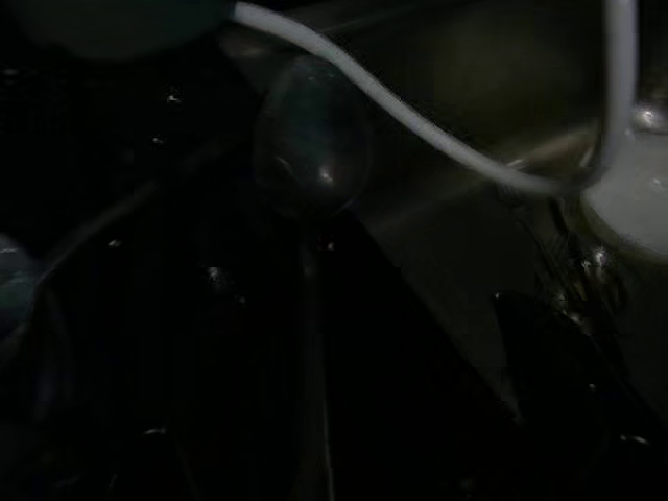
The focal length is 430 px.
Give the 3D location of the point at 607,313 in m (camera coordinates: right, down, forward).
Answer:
(0.246, 0.060, 0.389)

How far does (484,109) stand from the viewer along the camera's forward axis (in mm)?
372

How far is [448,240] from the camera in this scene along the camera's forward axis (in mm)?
412

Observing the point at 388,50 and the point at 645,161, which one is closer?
the point at 388,50

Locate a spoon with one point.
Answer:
[310, 147]

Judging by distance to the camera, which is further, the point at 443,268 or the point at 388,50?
the point at 443,268

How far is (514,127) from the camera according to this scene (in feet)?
1.38

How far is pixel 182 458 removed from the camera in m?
0.06

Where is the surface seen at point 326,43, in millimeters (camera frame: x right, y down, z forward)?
(-8, -116, 241)

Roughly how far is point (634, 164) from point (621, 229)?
77 millimetres

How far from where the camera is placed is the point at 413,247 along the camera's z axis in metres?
0.40

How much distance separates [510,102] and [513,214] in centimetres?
11.1

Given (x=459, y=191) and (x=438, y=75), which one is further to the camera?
(x=459, y=191)

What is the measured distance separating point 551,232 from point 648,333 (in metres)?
0.12

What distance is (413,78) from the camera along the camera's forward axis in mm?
297

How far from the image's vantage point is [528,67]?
361mm

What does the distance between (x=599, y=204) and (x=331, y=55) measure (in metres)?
0.30

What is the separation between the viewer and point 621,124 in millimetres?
186
